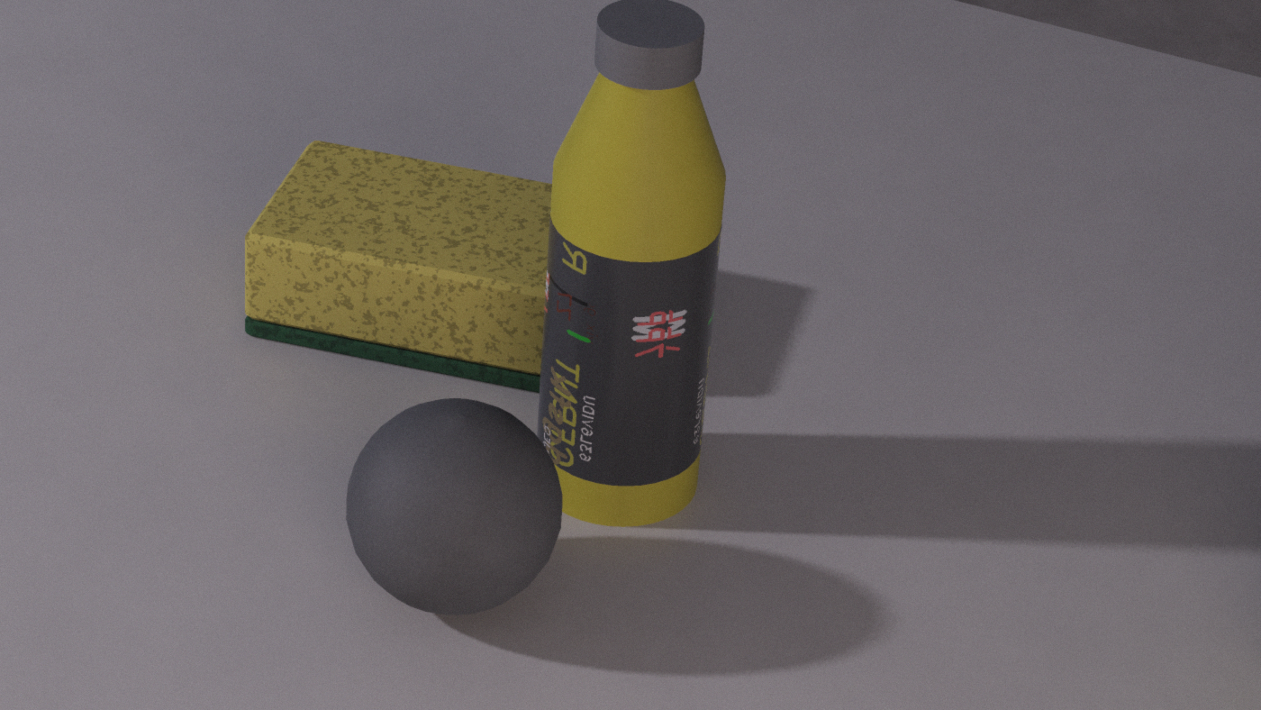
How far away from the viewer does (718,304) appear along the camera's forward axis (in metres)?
1.078

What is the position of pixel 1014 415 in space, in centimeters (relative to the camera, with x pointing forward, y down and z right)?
(103.5, 1.9, 12.2)

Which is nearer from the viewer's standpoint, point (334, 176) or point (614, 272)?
point (614, 272)

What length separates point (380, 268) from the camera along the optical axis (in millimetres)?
1017

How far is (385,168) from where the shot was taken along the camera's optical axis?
41.82 inches

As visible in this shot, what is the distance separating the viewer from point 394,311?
1024 mm

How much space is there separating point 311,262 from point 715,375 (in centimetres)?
13.3

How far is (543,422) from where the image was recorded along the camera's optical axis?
97.0 centimetres

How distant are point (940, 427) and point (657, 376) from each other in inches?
4.85

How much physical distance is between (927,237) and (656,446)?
20.1 cm

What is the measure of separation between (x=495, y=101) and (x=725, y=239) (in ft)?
0.390

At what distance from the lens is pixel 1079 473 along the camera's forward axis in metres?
1.010

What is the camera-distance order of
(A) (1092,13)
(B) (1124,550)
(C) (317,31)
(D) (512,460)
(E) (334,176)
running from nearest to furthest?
(D) (512,460) < (B) (1124,550) < (E) (334,176) < (C) (317,31) < (A) (1092,13)

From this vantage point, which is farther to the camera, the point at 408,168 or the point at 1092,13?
the point at 1092,13

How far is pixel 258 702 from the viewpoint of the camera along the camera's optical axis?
89.4cm

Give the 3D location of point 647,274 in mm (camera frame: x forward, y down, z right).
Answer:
(923, -23, 5)

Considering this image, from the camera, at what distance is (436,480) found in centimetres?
89.4
